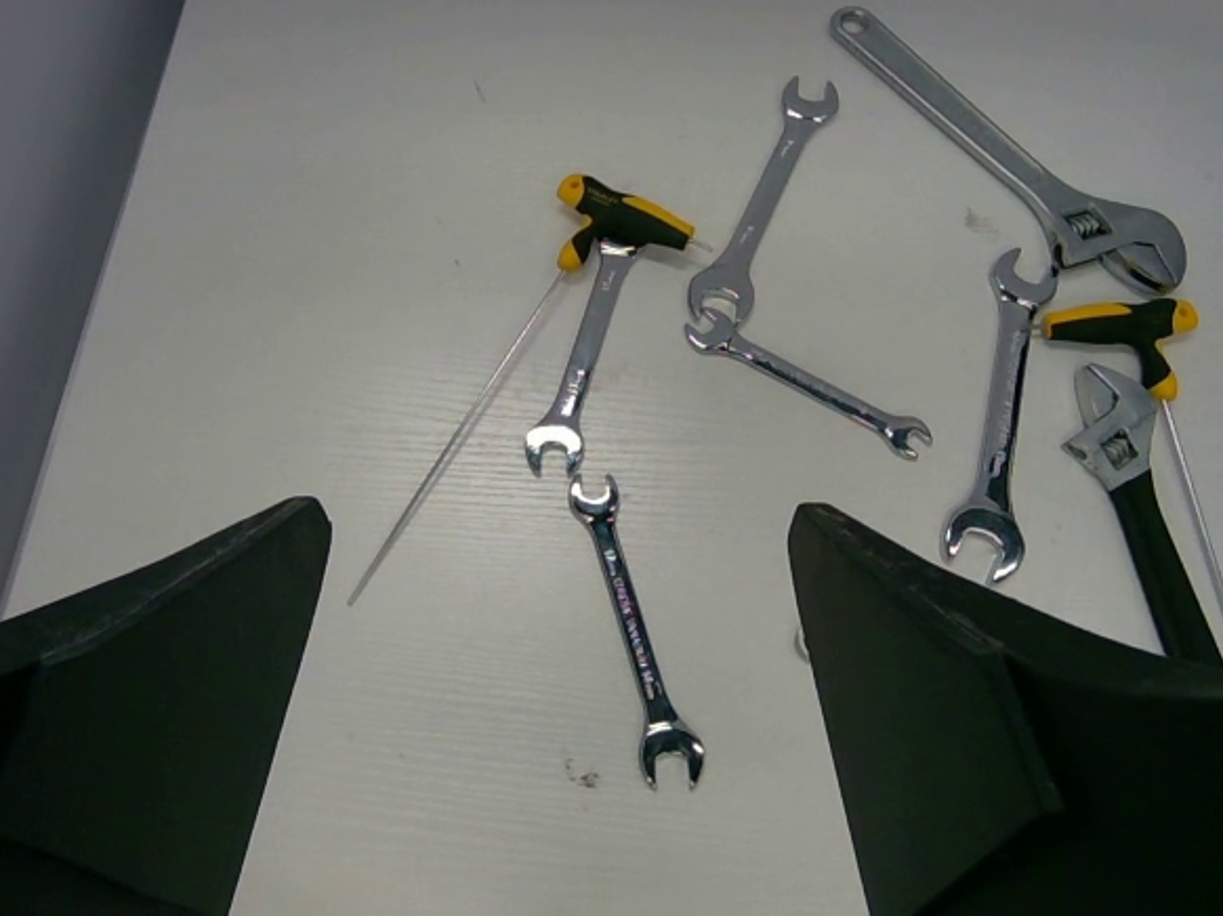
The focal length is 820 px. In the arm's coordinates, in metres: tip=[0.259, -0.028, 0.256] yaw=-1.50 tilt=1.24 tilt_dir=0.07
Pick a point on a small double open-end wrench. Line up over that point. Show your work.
Small double open-end wrench: at (633, 635)
Going straight down, the gripper lands at: (572, 648)
Offset right in the picture: about 0.028 m
Offset up in the picture: about 0.006 m
Picture right, in the arm's axes = (cos(yaw), sin(yaw)) = (cos(-1.50), sin(-1.50)) = (0.071, -0.997)
Picture up, in the arm's axes = (-sin(yaw), cos(yaw)) = (0.997, 0.071)
Move = offset right * picture right + offset up * picture up = 0.028 * (0.071, -0.997) + 0.006 * (0.997, 0.071) = (0.008, -0.027) m
Target = tip + move = (0.259, -0.028) + (0.008, -0.027) = (0.267, -0.055) m
Length of the move = sqrt(0.008^2 + (-0.027)^2) = 0.028 m
Lined up before moving (within 0.02 m)? 0.028 >= 0.02, so no
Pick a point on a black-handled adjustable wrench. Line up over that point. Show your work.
Black-handled adjustable wrench: at (1144, 519)
Going straight down, the gripper lands at: (572, 648)
Offset right in the picture: about 0.273 m
Offset up in the picture: about 0.059 m
Picture right, in the arm's axes = (cos(yaw), sin(yaw)) = (cos(-1.50), sin(-1.50)) = (0.071, -0.997)
Picture up, in the arm's axes = (-sin(yaw), cos(yaw)) = (0.997, 0.071)
Move = offset right * picture right + offset up * picture up = 0.273 * (0.071, -0.997) + 0.059 * (0.997, 0.071) = (0.078, -0.268) m
Target = tip + move = (0.259, -0.028) + (0.078, -0.268) = (0.337, -0.296) m
Length of the move = sqrt(0.078^2 + (-0.268)^2) = 0.279 m
Lined up before moving (within 0.02 m)? 0.279 >= 0.02, so no
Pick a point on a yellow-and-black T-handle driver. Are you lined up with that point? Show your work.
Yellow-and-black T-handle driver: at (625, 223)
Going straight down, the gripper lands at: (572, 648)
Offset right in the picture: about 0.026 m
Offset up in the picture: about 0.215 m
Picture right, in the arm's axes = (cos(yaw), sin(yaw)) = (cos(-1.50), sin(-1.50)) = (0.071, -0.997)
Picture up, in the arm's axes = (-sin(yaw), cos(yaw)) = (0.997, 0.071)
Move = offset right * picture right + offset up * picture up = 0.026 * (0.071, -0.997) + 0.215 * (0.997, 0.071) = (0.216, -0.011) m
Target = tip + move = (0.259, -0.028) + (0.216, -0.011) = (0.475, -0.039) m
Length of the move = sqrt(0.216^2 + (-0.011)^2) = 0.216 m
Lined up (within 0.02 m)? 0.216 >= 0.02, so no
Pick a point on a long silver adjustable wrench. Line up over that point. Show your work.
Long silver adjustable wrench: at (1016, 148)
Going straight down, the gripper lands at: (572, 648)
Offset right in the picture: about 0.249 m
Offset up in the picture: about 0.273 m
Picture right, in the arm's axes = (cos(yaw), sin(yaw)) = (cos(-1.50), sin(-1.50)) = (0.071, -0.997)
Picture up, in the arm's axes = (-sin(yaw), cos(yaw)) = (0.997, 0.071)
Move = offset right * picture right + offset up * picture up = 0.249 * (0.071, -0.997) + 0.273 * (0.997, 0.071) = (0.290, -0.229) m
Target = tip + move = (0.259, -0.028) + (0.290, -0.229) = (0.549, -0.257) m
Length of the move = sqrt(0.290^2 + (-0.229)^2) = 0.370 m
Lined up before moving (within 0.02 m)? 0.370 >= 0.02, so no
